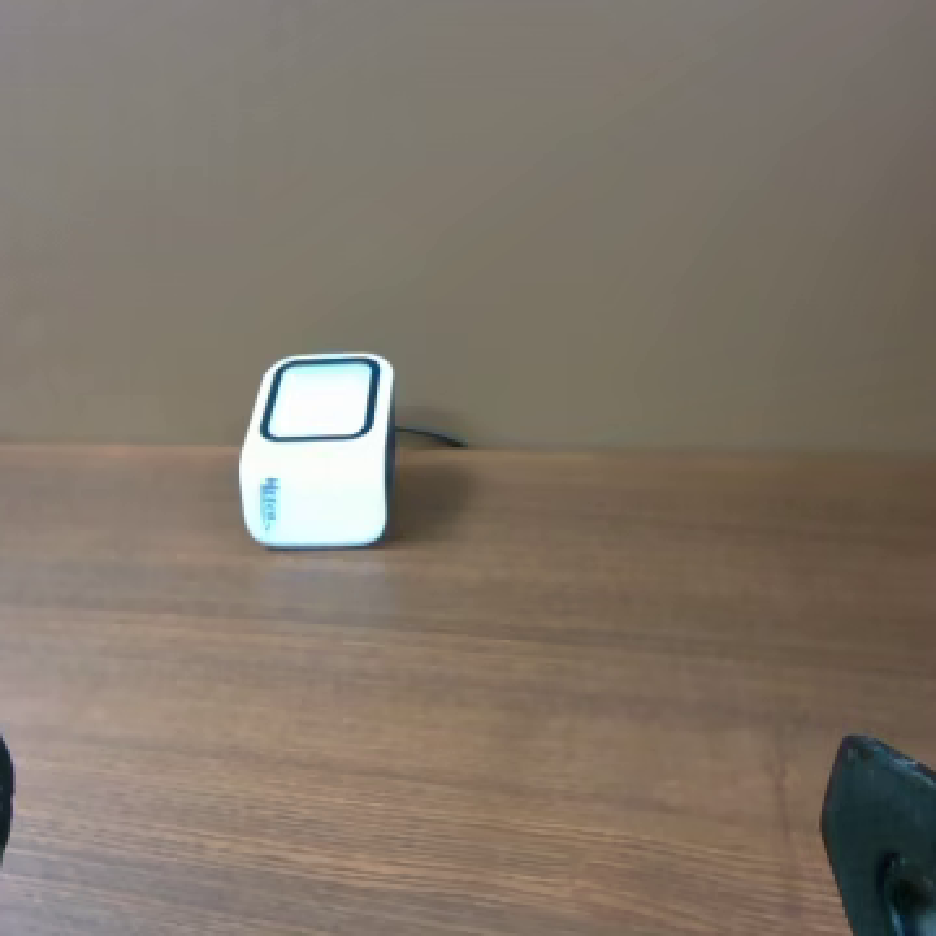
**Right or left: which way to slide the gripper toward the scanner at (318, 456)?**
Left.

**Along the viewing direction, how far away is the scanner at (318, 456) in millimeters?**
507mm.

